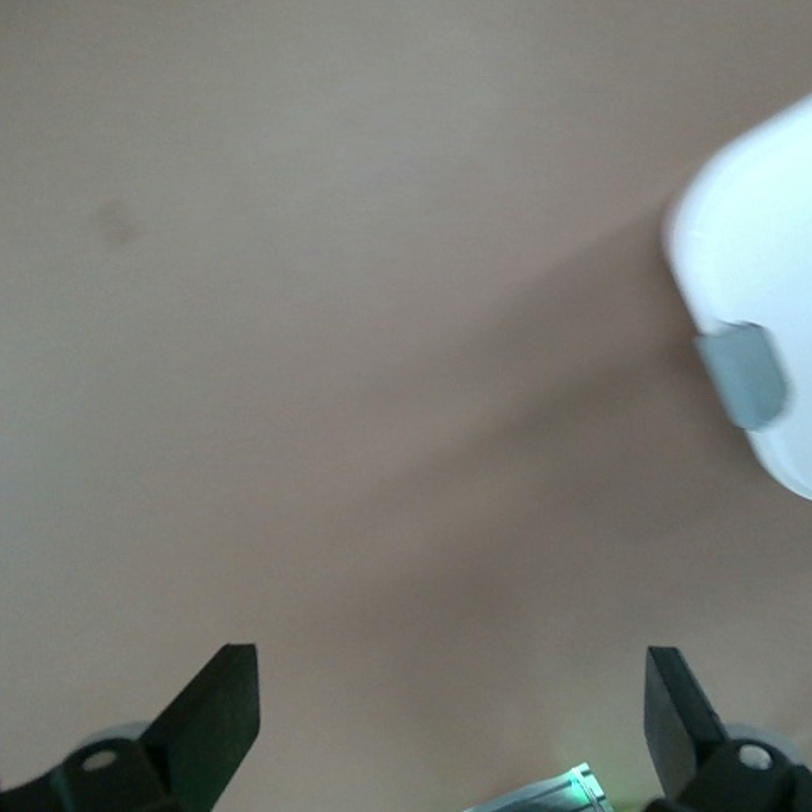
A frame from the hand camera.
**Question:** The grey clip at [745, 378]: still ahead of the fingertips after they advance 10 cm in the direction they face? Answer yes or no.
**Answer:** Yes

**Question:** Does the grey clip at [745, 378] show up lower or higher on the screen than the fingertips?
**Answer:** Higher

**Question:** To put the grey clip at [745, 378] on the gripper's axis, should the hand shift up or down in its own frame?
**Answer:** Up

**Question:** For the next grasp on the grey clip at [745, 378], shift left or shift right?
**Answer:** right

